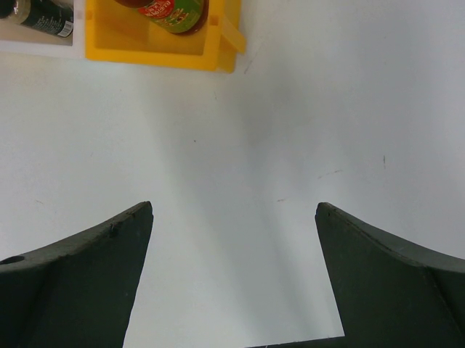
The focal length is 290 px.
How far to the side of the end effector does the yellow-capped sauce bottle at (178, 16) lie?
1.9 inches to the left.
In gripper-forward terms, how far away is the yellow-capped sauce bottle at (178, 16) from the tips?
About 7.0 inches.
